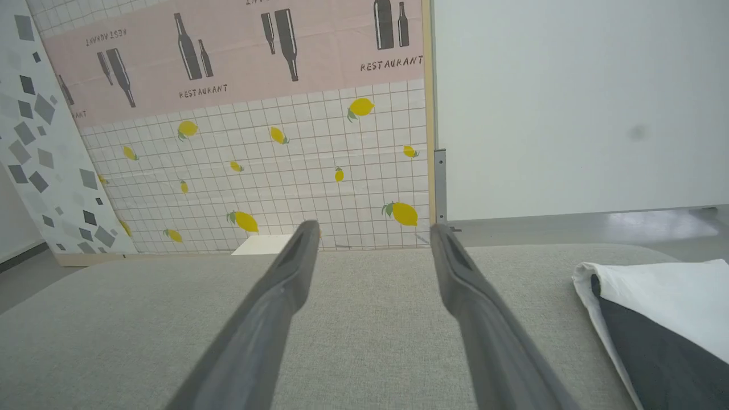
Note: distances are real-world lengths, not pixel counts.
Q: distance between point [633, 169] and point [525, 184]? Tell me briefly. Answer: Straight line: 0.337 m.
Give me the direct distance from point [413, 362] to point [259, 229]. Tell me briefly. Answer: That's roughly 0.873 m.
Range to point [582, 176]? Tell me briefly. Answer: About 0.925 m from the camera.
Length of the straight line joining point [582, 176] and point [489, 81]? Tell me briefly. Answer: Straight line: 0.455 m.
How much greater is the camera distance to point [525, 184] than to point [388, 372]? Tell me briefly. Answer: Depth difference is 0.719 m.
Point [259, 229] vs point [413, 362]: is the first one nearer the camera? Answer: nope
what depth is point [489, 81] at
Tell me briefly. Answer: 0.861 m, roughly.
